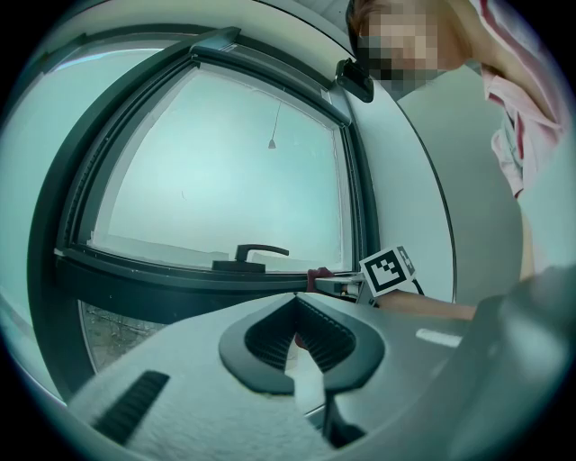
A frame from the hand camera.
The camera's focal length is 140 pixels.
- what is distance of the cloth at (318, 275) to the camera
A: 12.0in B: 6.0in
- A
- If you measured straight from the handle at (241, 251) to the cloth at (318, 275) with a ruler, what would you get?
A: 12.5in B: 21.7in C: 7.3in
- C
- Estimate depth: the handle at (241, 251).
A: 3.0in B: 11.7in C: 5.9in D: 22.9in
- B
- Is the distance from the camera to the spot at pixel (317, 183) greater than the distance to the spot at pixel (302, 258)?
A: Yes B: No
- A
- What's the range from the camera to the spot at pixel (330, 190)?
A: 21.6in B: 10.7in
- A
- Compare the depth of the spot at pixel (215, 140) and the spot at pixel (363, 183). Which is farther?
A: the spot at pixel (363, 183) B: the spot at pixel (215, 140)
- A
